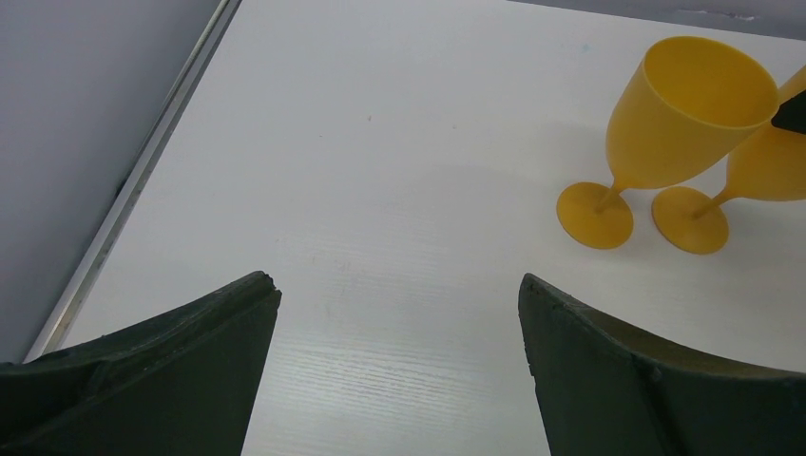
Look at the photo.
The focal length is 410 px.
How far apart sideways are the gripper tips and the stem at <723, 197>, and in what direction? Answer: 0.269m to the right.
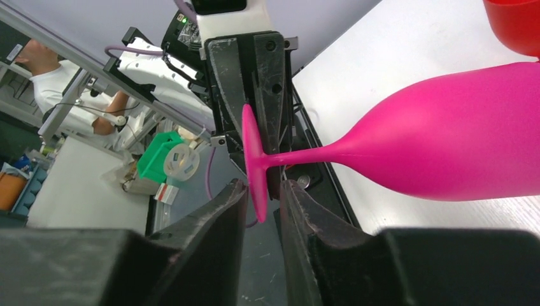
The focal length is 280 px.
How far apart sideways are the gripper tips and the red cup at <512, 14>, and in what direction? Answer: 0.226m to the right.
